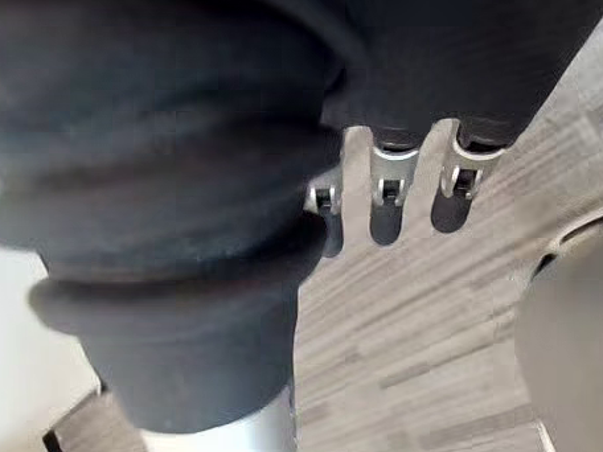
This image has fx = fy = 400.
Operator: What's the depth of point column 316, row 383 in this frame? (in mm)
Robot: 750 mm
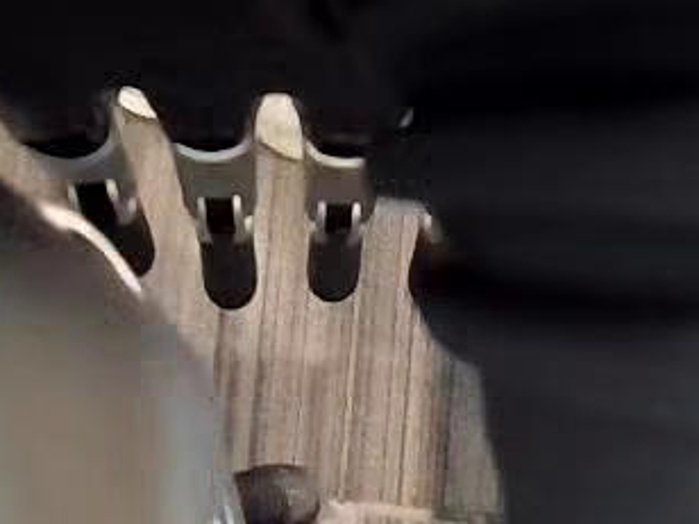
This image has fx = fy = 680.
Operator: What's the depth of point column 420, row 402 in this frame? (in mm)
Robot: 583 mm
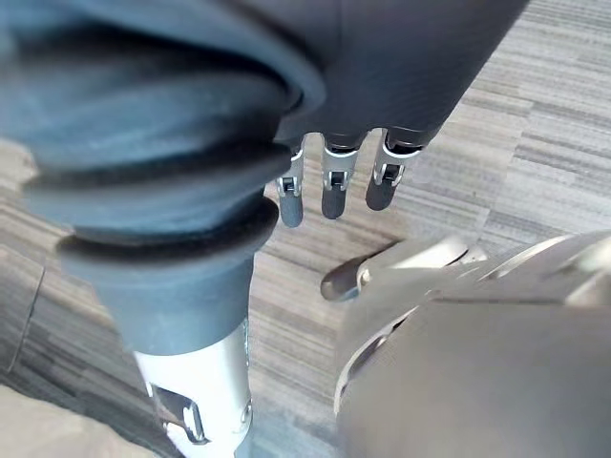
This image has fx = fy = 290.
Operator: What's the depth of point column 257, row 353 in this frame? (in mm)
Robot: 602 mm
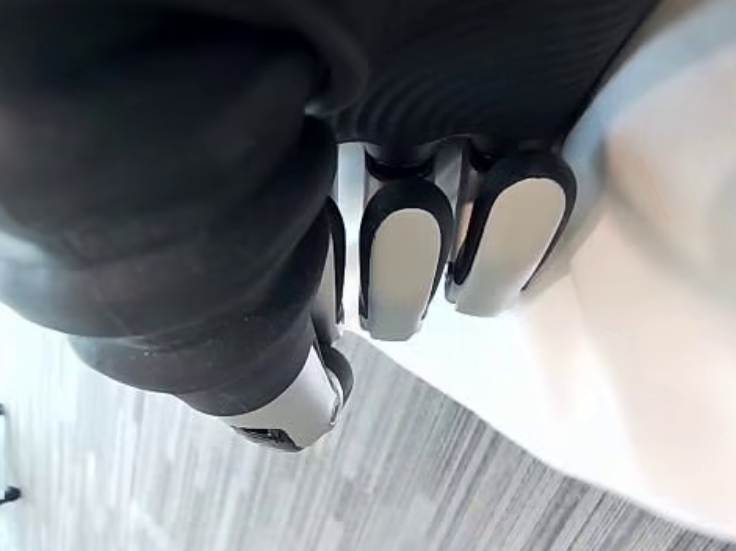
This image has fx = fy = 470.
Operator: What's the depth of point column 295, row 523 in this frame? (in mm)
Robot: 803 mm
